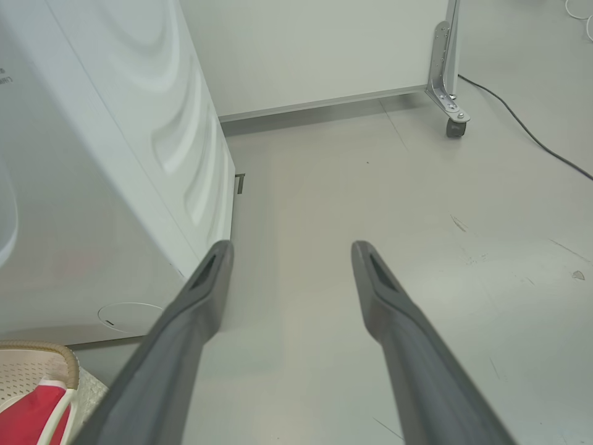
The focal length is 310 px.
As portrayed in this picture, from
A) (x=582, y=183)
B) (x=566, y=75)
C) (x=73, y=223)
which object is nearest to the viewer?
(x=73, y=223)

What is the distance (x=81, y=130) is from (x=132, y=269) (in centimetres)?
17.4

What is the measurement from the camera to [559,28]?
1156mm

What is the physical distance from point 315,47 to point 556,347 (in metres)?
0.742

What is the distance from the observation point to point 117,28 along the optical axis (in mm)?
281

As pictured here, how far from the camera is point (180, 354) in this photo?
63 mm

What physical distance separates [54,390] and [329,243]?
1.570 feet

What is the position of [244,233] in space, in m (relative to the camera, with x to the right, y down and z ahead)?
(-0.108, 0.024, 0.631)

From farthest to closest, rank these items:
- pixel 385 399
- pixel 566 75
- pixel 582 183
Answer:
pixel 566 75, pixel 582 183, pixel 385 399

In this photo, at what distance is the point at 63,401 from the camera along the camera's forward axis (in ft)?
0.966

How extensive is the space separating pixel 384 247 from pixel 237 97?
55.8cm

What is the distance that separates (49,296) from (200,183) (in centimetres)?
24.8

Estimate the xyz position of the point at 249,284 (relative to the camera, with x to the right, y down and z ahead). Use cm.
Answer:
(-8.3, 11.2, 54.3)

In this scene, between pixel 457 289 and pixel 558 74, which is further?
pixel 558 74

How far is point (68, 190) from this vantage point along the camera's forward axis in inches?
9.77

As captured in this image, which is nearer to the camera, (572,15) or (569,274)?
(569,274)

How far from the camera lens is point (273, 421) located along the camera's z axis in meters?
0.391

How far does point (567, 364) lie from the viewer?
397 millimetres

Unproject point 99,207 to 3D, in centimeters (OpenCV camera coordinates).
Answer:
(-18.0, -1.4, 26.7)

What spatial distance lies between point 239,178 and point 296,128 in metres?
0.257

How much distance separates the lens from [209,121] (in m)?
0.573

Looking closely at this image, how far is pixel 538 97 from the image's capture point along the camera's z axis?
842 millimetres
